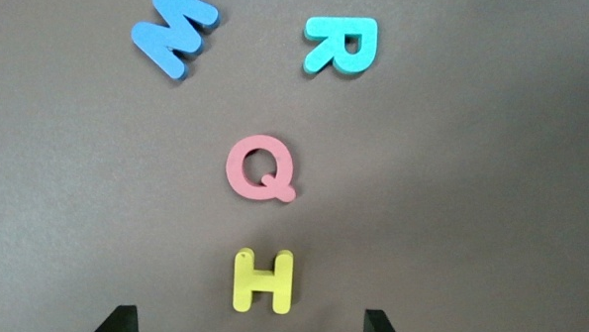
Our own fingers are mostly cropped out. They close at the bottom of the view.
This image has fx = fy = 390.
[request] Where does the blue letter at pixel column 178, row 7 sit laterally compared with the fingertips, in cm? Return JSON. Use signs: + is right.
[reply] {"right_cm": -3.5}
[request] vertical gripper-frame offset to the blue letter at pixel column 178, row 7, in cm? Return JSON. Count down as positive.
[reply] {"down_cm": -14.2}
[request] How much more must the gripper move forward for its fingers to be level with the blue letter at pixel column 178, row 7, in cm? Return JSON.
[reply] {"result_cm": 2.6}
